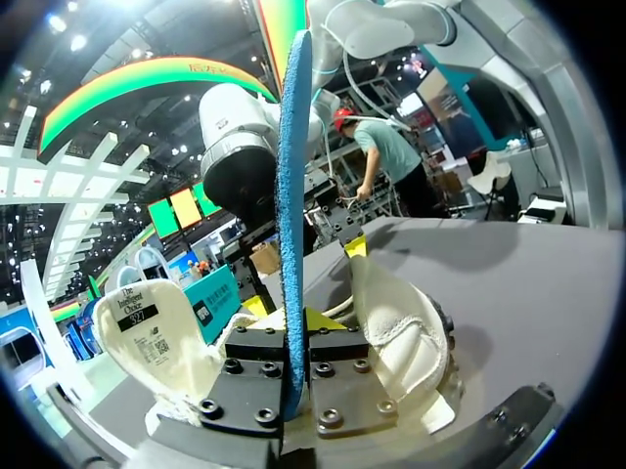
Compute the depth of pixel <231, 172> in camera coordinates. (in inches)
5.9 inches
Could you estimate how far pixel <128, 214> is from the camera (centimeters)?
535.0 centimeters
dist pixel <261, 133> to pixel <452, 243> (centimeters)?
33.6 centimeters
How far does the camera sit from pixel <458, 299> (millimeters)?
170 millimeters
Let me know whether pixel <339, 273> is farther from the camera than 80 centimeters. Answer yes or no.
no
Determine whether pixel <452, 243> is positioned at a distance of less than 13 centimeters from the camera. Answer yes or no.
no
